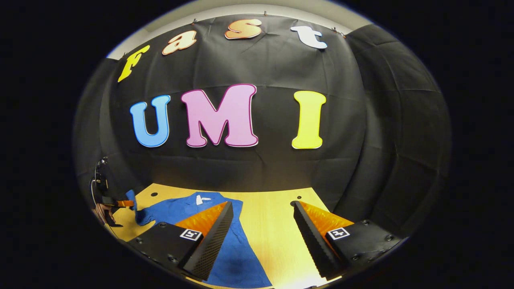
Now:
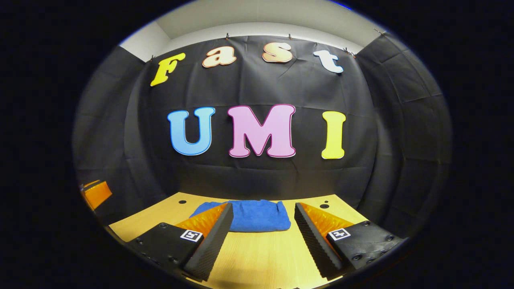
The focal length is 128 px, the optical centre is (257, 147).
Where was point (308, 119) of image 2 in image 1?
[274, 101]
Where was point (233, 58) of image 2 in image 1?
[193, 41]
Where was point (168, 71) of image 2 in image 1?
[132, 65]
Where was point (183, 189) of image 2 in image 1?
[154, 181]
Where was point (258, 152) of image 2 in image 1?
[216, 141]
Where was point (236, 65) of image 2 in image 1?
[194, 47]
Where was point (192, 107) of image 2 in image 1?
[150, 97]
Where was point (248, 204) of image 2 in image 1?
[211, 197]
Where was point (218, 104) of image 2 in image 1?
[173, 91]
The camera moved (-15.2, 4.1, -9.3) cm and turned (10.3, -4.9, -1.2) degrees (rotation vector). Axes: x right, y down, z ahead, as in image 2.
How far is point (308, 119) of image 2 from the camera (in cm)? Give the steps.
Match in image 1: (274, 101)
Lens distortion: too large to triangulate
Depth ≈ 65.3 cm
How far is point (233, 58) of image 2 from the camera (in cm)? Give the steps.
Match in image 1: (193, 41)
Lens distortion: too large to triangulate
Depth ≈ 62.0 cm
